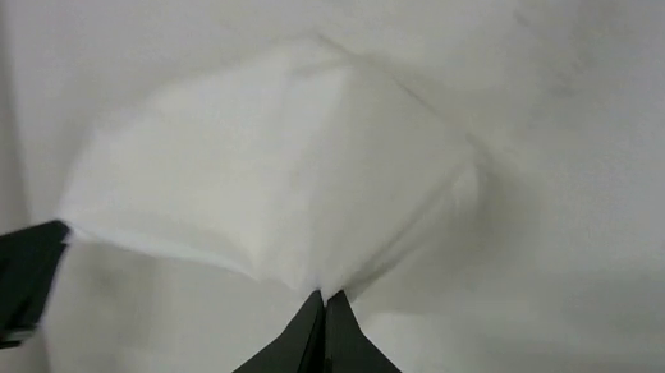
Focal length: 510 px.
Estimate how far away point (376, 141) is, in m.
0.237
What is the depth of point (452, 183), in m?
0.214
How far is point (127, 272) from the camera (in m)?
0.465
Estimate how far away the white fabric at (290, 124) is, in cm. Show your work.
Real span ≈ 14.0 cm
Opposite edges: (251, 276), (313, 40)
Span in the image = √((313 − 251)² + (276 − 40)²) = 244 px
Distance from the camera = focal length × real span / span in the image = 510 × 14.0 / 244 = 29.3 cm
